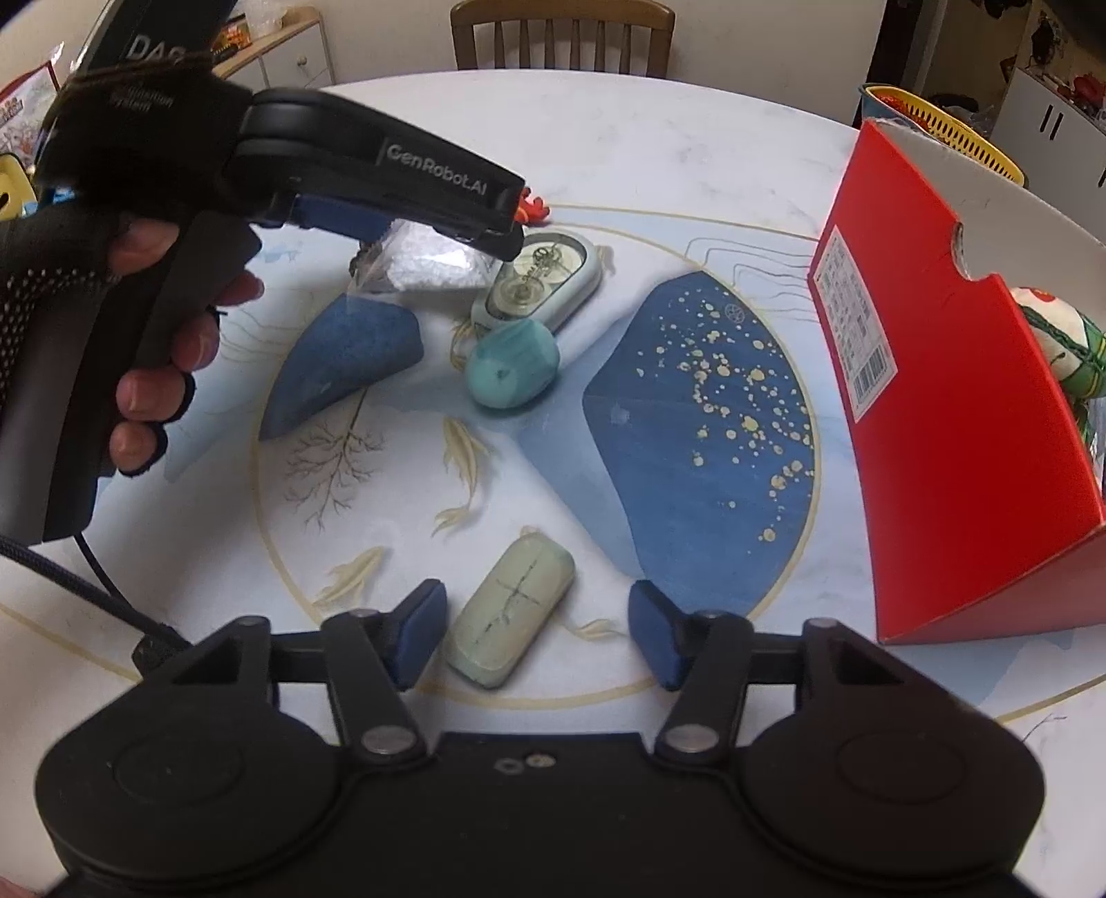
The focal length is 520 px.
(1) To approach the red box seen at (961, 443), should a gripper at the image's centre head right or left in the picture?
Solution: right
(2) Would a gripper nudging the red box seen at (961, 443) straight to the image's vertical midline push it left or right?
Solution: left
